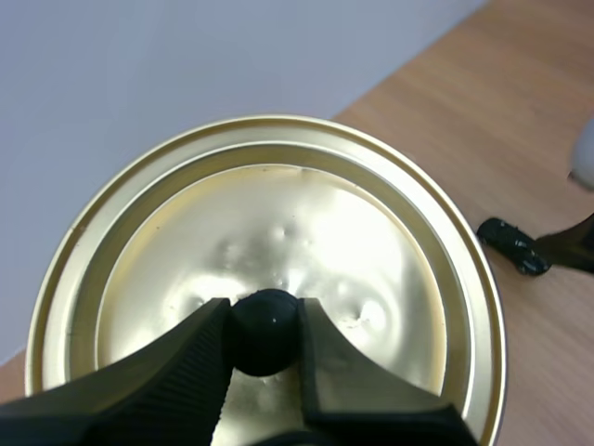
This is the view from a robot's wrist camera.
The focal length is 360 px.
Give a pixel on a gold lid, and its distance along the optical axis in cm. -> (278, 214), 15.3 cm
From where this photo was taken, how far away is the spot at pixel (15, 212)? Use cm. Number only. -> 27.7
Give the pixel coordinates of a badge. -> Not in the image
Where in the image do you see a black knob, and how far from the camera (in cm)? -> (264, 321), 11.4 cm
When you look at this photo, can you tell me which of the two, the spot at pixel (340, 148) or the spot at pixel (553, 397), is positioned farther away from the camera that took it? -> spot at pixel (553, 397)
